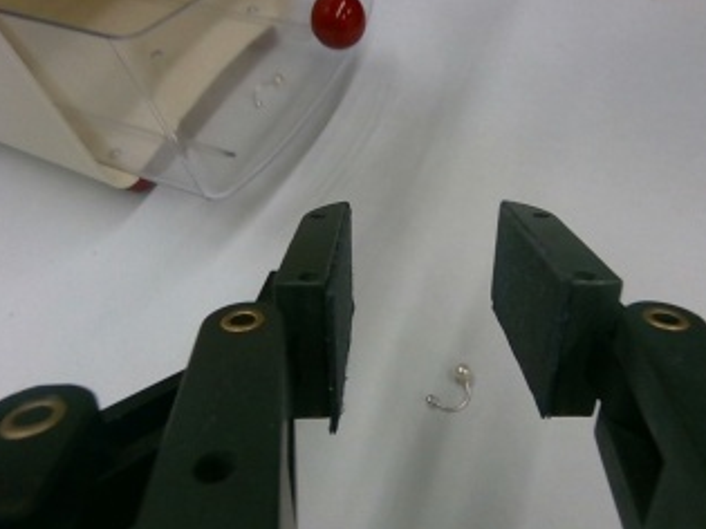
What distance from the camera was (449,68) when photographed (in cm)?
21.6

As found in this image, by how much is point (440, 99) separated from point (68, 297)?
161 mm

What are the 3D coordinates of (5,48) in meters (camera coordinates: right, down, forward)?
(-0.088, -0.055, 0.130)

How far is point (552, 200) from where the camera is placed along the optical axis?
0.171m

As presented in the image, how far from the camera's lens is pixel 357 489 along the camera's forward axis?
131 mm

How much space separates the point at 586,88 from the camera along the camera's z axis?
199 millimetres

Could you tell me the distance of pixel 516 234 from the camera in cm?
9.6

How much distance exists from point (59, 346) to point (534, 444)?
0.498ft

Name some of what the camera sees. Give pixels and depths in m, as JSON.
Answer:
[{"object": "small silver earring", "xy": [451, 391], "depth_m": 0.141}]

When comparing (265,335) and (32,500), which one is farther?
(265,335)

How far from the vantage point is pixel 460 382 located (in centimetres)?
14.1

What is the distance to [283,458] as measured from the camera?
54mm

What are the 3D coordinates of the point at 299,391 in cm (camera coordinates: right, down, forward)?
(-0.9, 2.1, 8.4)

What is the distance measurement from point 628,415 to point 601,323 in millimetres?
15

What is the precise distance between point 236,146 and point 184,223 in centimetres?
4.0

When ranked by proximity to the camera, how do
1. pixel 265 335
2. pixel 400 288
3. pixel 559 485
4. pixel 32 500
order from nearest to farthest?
pixel 32 500, pixel 265 335, pixel 559 485, pixel 400 288

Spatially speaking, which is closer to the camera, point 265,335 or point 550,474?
point 265,335

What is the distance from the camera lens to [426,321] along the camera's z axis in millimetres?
153
